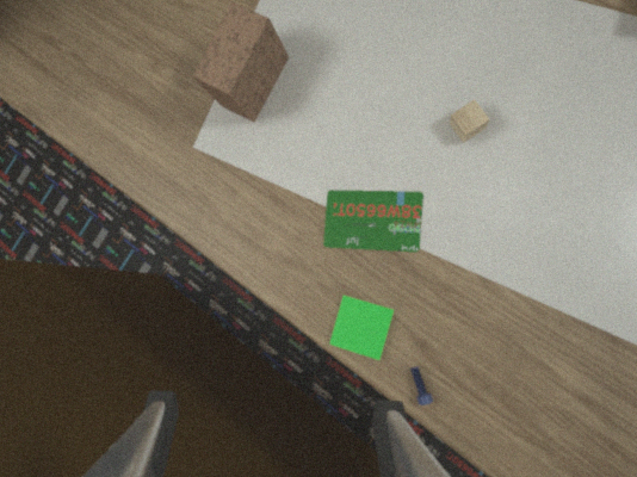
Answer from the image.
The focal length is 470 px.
What's the approach-axis offset to the box @ (242, 62) from the fingertips? Answer in a sentence. Answer: Depth-wise, along the approach, the box @ (242, 62) lies in front of the fingers by 0.328 metres.
The distance from the gripper fingertips to the bolt is what? Answer in a sentence. Answer: Measured at the fingertips, my distance to the bolt is 0.287 metres.
How far in front of the end effector tip, along its axis, is the cube @ (469, 121)? Answer in a sentence. Answer: In the pointing direction, the distance still to close between the jaws and the cube @ (469, 121) is 0.298 metres.
does the gripper need to shift right to line up with the card Answer: yes
Measure the sideways offset of the surface at (271, 140) from the jaws. Answer in a sentence. Answer: Lining my fingers up with the surface at (271, 140) takes a sideways move of 0.016 metres to the left.
